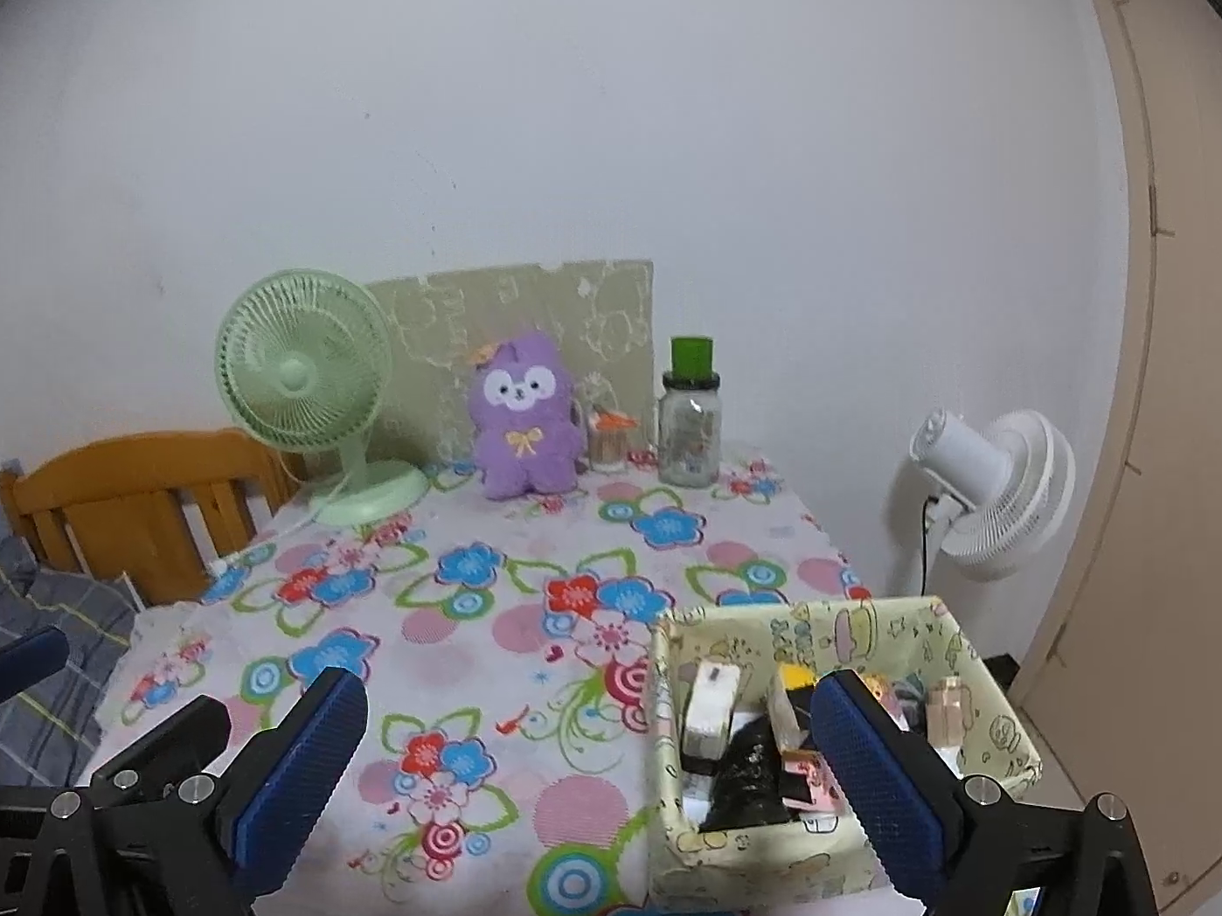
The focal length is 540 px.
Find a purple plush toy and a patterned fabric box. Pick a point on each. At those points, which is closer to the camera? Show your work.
Purple plush toy: at (523, 419), depth ≈ 65.8 cm
Patterned fabric box: at (767, 864), depth ≈ 17.6 cm
Compare the depths: 17.6 < 65.8
Answer: patterned fabric box
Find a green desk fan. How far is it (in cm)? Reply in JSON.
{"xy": [298, 384], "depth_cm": 50.6}
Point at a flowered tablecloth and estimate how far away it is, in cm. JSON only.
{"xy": [461, 621], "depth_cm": 46.8}
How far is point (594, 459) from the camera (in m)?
0.735
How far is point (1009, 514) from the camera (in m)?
0.601
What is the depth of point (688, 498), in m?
0.658
